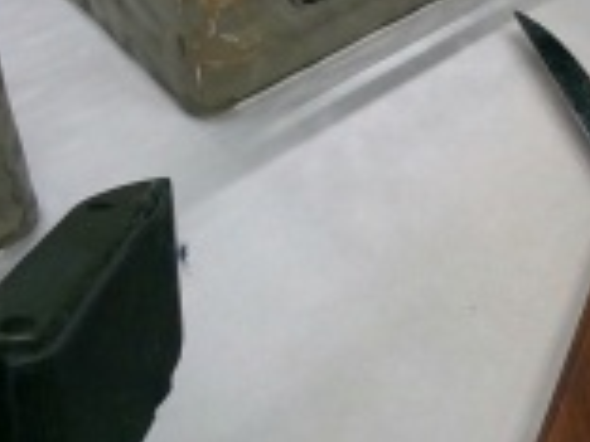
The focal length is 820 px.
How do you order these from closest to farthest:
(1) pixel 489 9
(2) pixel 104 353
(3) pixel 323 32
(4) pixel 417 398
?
(2) pixel 104 353, (4) pixel 417 398, (3) pixel 323 32, (1) pixel 489 9

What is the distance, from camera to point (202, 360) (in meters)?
0.21

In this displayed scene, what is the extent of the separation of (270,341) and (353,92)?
0.322 feet

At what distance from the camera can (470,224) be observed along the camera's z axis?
0.24 m

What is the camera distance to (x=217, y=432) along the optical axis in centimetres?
20.3

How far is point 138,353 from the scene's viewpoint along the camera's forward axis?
8.7 centimetres

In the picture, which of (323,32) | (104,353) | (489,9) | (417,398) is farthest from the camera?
(489,9)

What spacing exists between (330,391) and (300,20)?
0.12 meters

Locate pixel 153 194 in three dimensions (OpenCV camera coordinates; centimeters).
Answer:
(-1.6, -0.3, 9.7)

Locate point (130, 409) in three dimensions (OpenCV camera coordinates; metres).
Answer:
(-0.016, 0.019, 0.085)

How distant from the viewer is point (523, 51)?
0.965ft

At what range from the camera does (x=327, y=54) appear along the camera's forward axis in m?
0.28

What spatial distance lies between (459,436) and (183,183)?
10.8 cm

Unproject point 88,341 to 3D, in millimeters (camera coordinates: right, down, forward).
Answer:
(-18, 11, 75)

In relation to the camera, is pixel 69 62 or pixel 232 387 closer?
pixel 232 387

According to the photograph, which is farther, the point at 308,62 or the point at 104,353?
the point at 308,62

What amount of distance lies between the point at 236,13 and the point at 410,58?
7.7 centimetres

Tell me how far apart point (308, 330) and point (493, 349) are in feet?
0.16

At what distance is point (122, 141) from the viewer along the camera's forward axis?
0.845 ft

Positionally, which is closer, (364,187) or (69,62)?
(364,187)

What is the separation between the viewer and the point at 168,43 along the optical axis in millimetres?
249

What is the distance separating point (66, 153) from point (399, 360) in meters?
0.12

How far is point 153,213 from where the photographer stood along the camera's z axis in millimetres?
93
